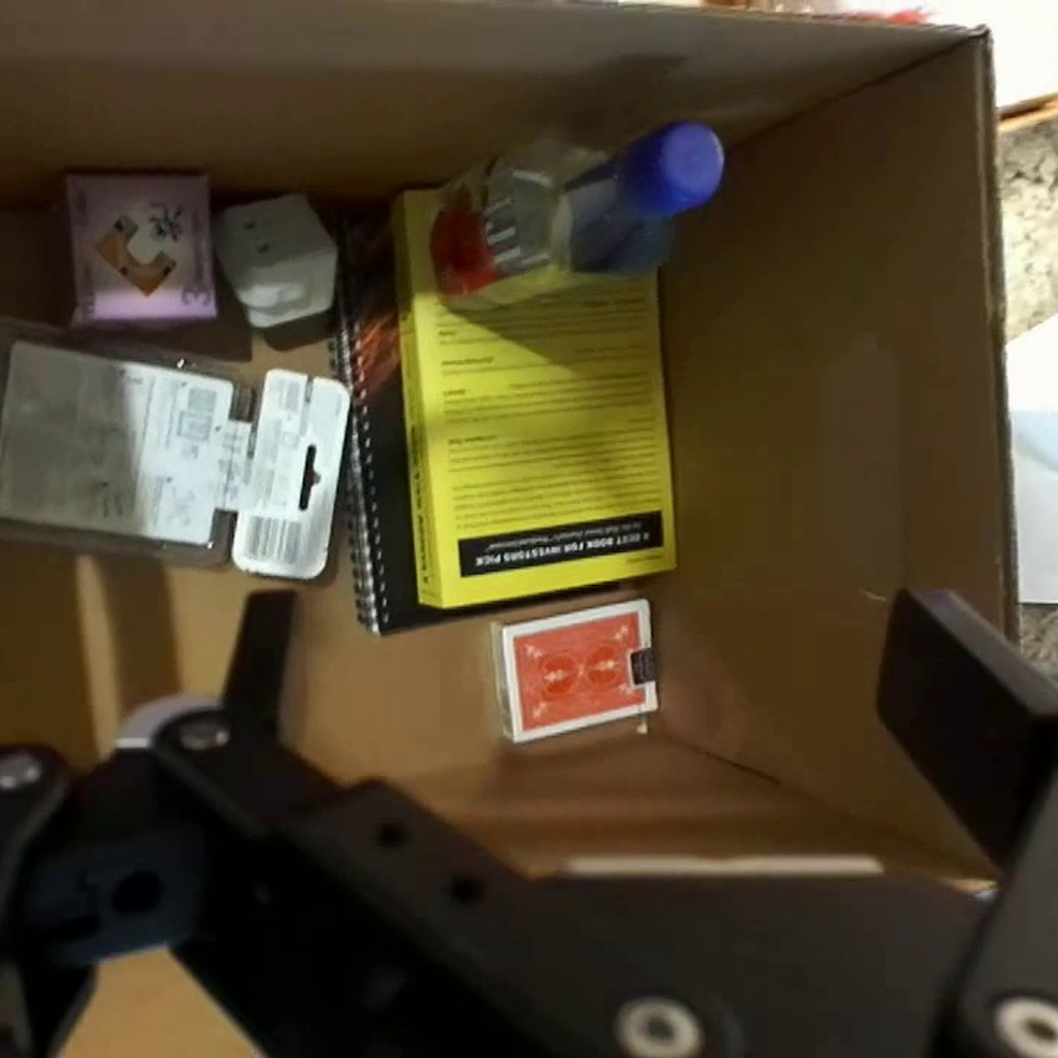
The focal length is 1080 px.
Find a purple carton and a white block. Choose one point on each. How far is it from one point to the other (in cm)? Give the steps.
Purple carton: pixel (137, 244), depth ~ 46.8 cm
White block: pixel (276, 263), depth ~ 49.6 cm
Gap across the image ~ 5.7 cm
Depth gap = 49.6 - 46.8 = 2.8 cm
Total distance = sqrt(gap across the image**2 + depth gap**2) = sqrt(5.7**2 + 2.8**2) = 6.4 cm
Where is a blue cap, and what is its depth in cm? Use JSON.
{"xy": [679, 169], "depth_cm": 37.2}
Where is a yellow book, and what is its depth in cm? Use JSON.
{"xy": [538, 425], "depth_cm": 56.2}
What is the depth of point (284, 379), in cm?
53.5
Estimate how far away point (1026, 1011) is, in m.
0.071
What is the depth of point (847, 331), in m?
0.455
